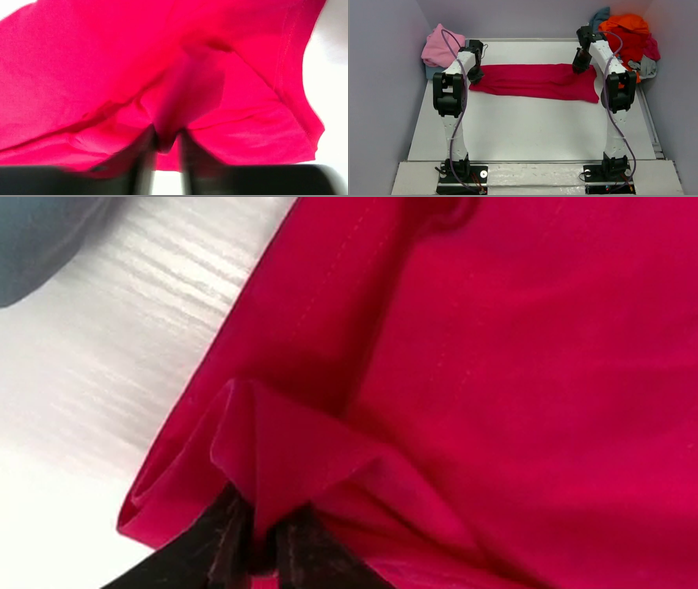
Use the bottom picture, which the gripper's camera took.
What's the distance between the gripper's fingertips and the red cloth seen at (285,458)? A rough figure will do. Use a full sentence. The distance separating the red cloth seen at (285,458) from the fingertips is 1 inch.
